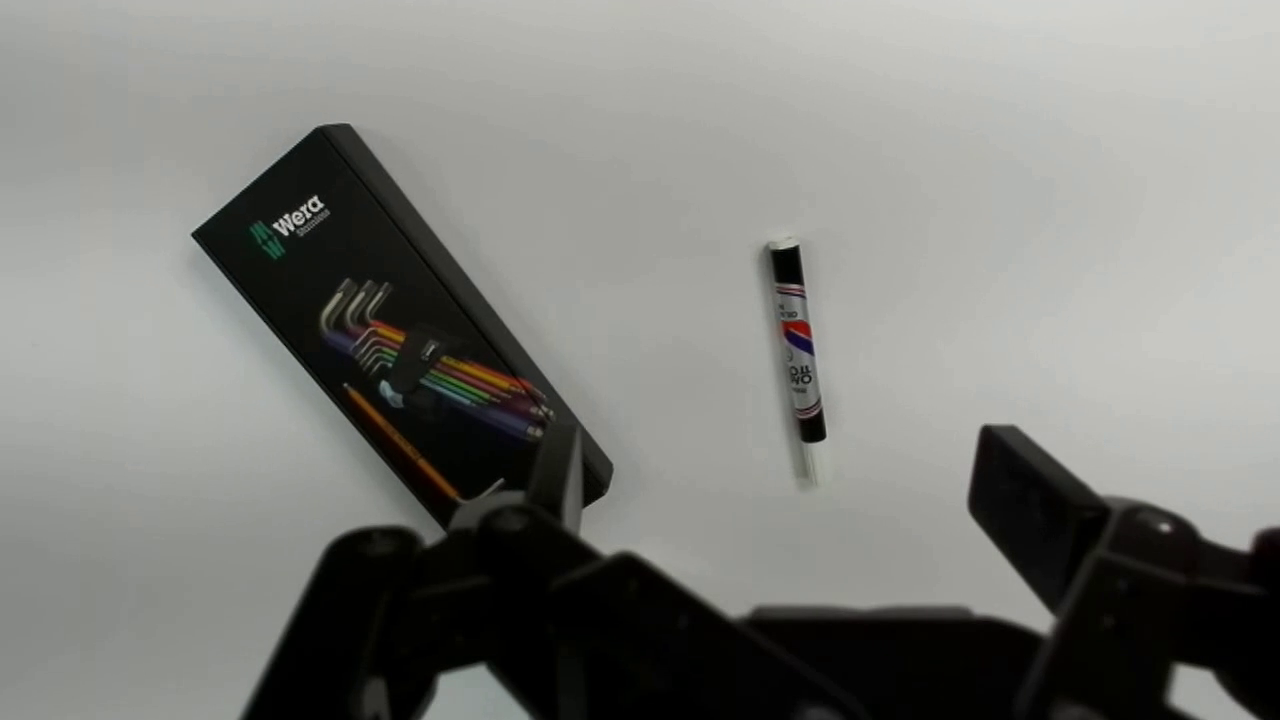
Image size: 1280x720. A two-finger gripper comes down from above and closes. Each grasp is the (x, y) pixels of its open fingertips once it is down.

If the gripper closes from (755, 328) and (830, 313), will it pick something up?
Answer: Yes

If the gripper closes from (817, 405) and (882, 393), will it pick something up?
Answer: No

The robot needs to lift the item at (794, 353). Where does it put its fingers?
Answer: [[766, 366], [831, 352]]

